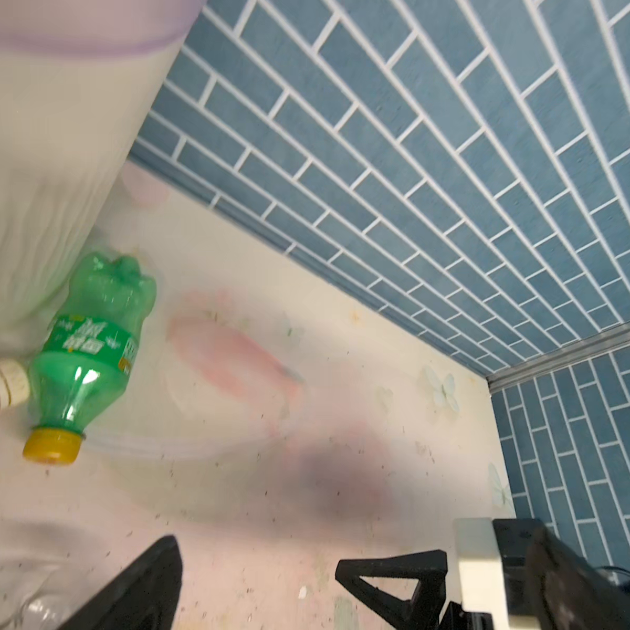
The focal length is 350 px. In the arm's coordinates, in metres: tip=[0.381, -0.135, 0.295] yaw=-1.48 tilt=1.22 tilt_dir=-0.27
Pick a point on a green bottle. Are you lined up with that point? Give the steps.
Green bottle: pixel (80, 368)
Spot straight below the gripper: (89, 589)
Offset right in the image ≈ -0.062 m
Offset up in the image ≈ 0.122 m
Image right, in the arm's axes = (cos(yaw), sin(yaw)) = (cos(-1.48), sin(-1.48)) = (0.091, -0.996)
Image up, in the arm's axes = (-sin(yaw), cos(yaw)) = (0.996, 0.091)
Move = offset right · image right + offset up · image up = -0.062 · (0.091, -0.996) + 0.122 · (0.996, 0.091) = (0.116, 0.073) m
New position = tip + move = (0.381, -0.135) + (0.116, 0.073) = (0.497, -0.062) m
Distance to move = √(0.116² + 0.073²) = 0.137 m
Lined up (within 0.02 m)? 0.137 ≥ 0.02, so no
